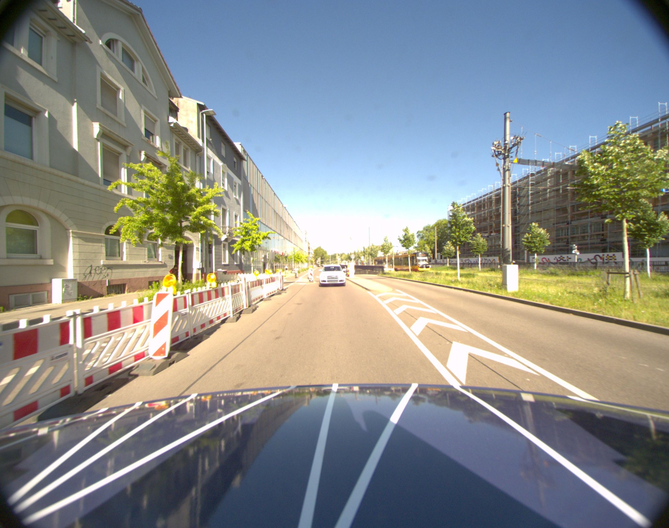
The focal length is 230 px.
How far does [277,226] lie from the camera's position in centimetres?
5249

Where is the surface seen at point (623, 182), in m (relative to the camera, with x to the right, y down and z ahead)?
(9.60, -2.81, 7.83)

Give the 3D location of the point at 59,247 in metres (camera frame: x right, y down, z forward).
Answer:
(-11.00, -0.76, 9.34)

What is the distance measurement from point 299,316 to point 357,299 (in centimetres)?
416

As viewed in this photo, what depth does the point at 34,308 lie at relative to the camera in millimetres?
8528

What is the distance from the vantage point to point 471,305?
28.3ft

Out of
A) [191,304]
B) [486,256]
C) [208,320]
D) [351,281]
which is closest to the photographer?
[191,304]

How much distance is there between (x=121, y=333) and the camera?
348 cm

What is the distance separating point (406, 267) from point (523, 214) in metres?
32.4

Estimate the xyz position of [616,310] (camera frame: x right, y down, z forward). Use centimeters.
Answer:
(812, 127, 678)

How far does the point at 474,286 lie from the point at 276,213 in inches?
1813

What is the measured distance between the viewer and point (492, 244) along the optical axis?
210 feet

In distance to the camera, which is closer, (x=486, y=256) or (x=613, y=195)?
(x=613, y=195)

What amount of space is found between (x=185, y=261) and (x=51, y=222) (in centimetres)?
989

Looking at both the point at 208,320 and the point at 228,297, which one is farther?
the point at 228,297

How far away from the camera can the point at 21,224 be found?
28.3 feet

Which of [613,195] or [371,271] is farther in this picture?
[371,271]

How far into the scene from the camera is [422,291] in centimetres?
1336

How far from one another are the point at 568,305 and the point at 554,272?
927 inches

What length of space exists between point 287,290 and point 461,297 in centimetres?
1044

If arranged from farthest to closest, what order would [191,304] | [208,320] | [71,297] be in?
1. [71,297]
2. [208,320]
3. [191,304]

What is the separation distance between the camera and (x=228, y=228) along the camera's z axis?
2520 centimetres

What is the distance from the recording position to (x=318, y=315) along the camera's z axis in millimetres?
7831
